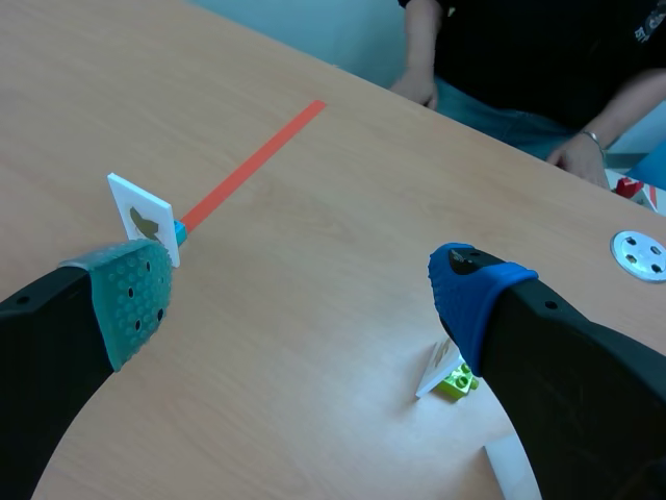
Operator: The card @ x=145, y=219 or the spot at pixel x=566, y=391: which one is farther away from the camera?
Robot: the card @ x=145, y=219
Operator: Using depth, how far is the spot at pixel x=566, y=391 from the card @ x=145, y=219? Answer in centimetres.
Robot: approximately 36.4 cm
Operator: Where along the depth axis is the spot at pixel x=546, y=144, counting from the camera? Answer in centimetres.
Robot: approximately 86.2 cm
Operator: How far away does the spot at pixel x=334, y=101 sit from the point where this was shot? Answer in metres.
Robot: approximately 0.603 m
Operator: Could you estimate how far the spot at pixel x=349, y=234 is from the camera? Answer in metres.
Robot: approximately 0.464 m
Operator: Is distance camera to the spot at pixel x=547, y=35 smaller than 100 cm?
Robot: yes
